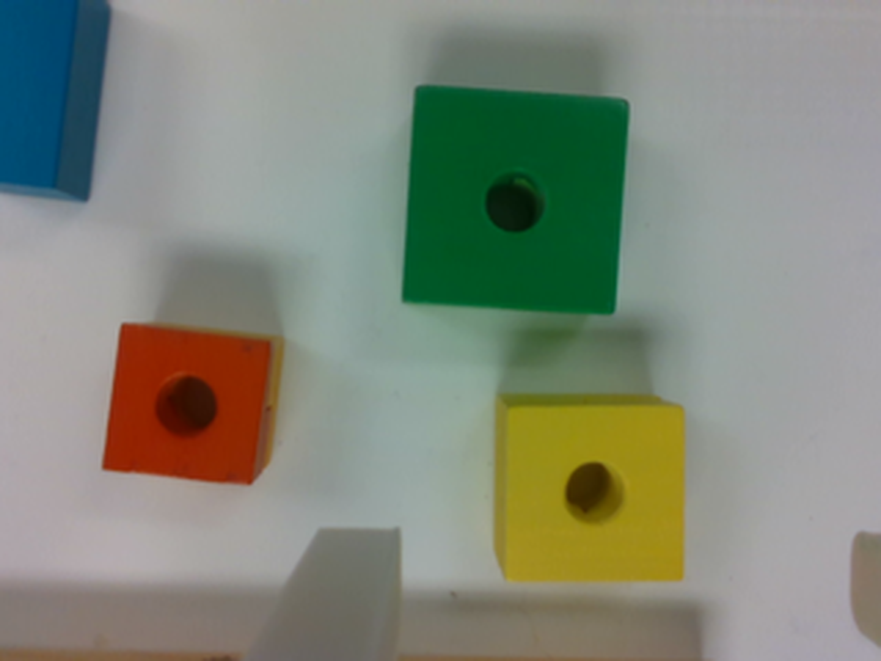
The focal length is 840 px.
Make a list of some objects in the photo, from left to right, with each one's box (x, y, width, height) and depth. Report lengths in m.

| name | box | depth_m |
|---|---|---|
| blue block | [0, 0, 110, 201] | 0.224 |
| orange wooden block | [105, 325, 179, 160] | 0.245 |
| green wooden block | [405, 85, 223, 229] | 0.249 |
| yellow wooden block | [496, 394, 190, 187] | 0.253 |

